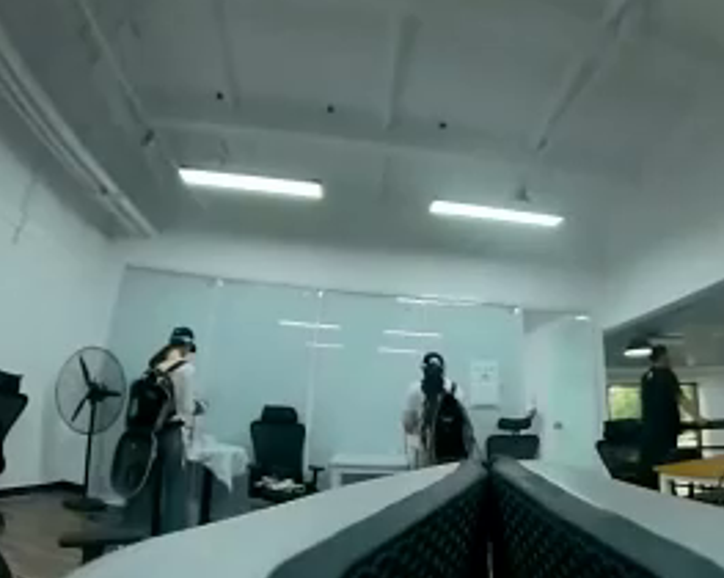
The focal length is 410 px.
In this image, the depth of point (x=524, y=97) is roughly 139.2 inches.
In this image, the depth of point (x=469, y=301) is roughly 190.1 inches.
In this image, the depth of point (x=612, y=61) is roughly 109.5 inches.
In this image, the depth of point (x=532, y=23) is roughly 105.7 inches.
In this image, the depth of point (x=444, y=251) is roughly 198.0 inches.
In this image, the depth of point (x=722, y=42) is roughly 90.5 inches.
